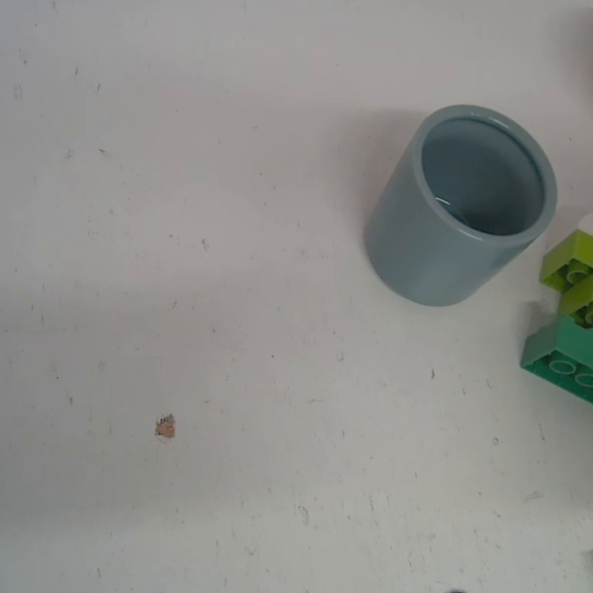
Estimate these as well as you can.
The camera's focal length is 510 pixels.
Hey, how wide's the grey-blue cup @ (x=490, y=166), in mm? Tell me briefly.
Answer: The real-world width of the grey-blue cup @ (x=490, y=166) is close to 69 mm.
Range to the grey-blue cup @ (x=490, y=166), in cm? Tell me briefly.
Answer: The grey-blue cup @ (x=490, y=166) has a depth from the camera of 28.2 cm.
